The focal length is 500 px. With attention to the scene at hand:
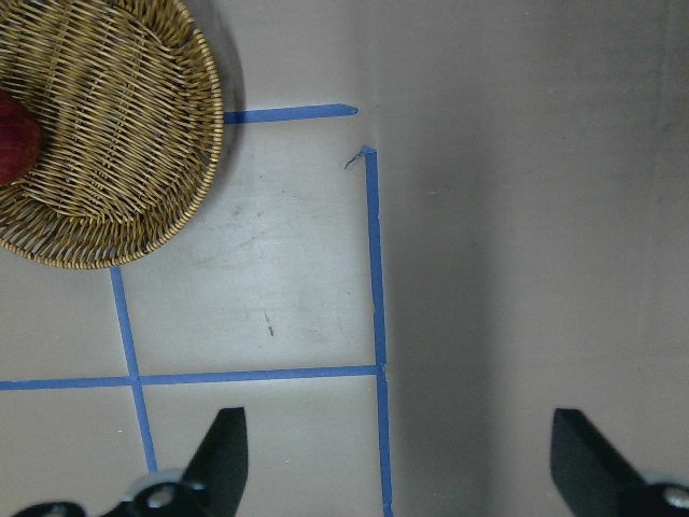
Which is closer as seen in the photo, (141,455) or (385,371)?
(385,371)

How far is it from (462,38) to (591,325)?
0.274 metres

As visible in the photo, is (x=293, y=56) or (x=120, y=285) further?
(x=120, y=285)

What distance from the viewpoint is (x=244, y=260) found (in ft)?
1.455

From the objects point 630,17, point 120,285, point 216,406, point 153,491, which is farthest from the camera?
point 216,406

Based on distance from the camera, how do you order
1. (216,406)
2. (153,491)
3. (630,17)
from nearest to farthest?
(153,491), (630,17), (216,406)

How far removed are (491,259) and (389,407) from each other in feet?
0.564

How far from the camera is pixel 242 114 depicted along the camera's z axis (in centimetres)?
41.0

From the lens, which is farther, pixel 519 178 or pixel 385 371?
pixel 385 371

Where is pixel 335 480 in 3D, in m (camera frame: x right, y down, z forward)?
(-0.014, 0.225, 0.501)

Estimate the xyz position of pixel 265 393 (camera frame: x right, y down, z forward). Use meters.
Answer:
(-0.081, 0.131, 0.477)

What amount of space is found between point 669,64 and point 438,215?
0.705ft

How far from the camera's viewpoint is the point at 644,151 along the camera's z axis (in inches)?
16.13

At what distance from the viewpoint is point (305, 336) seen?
46.1 cm

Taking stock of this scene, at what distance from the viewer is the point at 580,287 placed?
44.1cm

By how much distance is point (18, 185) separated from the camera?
424 millimetres

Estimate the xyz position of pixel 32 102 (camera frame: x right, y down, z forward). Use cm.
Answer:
(-26.0, -12.7, 40.7)

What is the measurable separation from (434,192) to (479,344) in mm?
147

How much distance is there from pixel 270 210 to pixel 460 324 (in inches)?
7.82

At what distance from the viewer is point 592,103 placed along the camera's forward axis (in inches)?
15.80

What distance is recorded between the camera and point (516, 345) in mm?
457

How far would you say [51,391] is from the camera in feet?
1.587

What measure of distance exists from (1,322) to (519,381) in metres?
0.489
